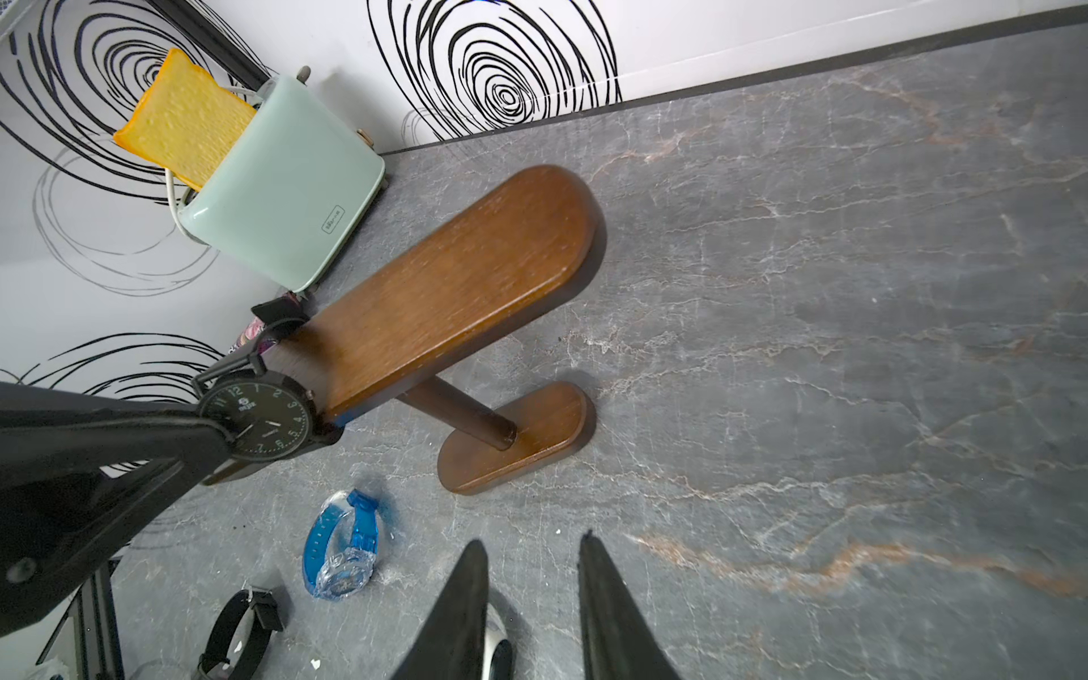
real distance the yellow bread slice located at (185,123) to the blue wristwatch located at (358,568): 47.8 cm
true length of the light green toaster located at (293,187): 21.6 cm
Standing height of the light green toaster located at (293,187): 15.7 cm
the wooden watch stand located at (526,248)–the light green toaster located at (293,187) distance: 49.5 cm
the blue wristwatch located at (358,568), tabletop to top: 3.7 cm
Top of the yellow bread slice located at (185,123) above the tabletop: 23.4 cm
